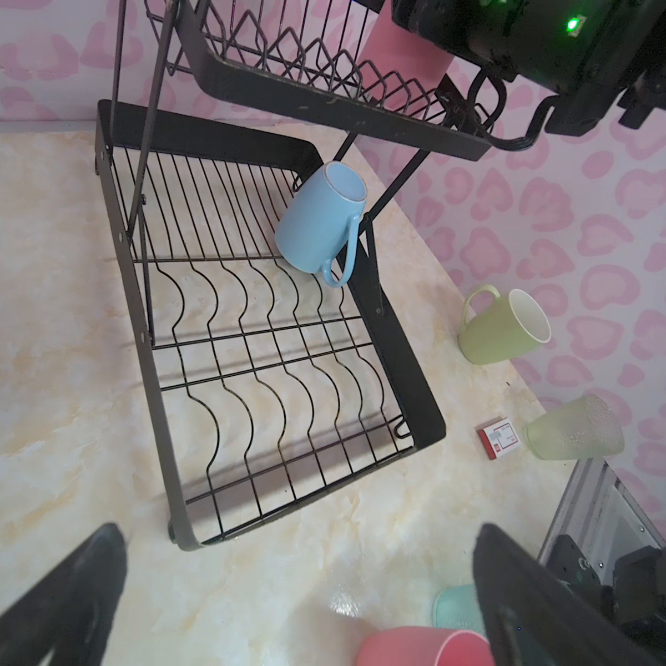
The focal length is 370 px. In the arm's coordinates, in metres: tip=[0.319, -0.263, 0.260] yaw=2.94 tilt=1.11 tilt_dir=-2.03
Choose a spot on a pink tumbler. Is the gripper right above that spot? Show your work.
Pink tumbler: pixel (403, 45)
Spot straight below the gripper: (145, 577)
Error right in the image ≈ 0.088 m
Error up in the image ≈ 0.335 m
Image right, in the arm's axes = (cos(yaw), sin(yaw)) = (cos(2.94), sin(2.94)) = (-0.980, 0.200)
Image up, in the arm's axes = (-sin(yaw), cos(yaw)) = (-0.200, -0.980)
Move = error right × image right + error up × image up = 0.088 × (-0.980, 0.200) + 0.335 × (-0.200, -0.980) = (-0.153, -0.311) m
Target = tip + move = (0.319, -0.263) + (-0.153, -0.311) = (0.166, -0.574) m
Length of the move = √((-0.153)² + (-0.311)²) = 0.347 m
Lined up (within 0.02 m)? 0.347 ≥ 0.02, so no
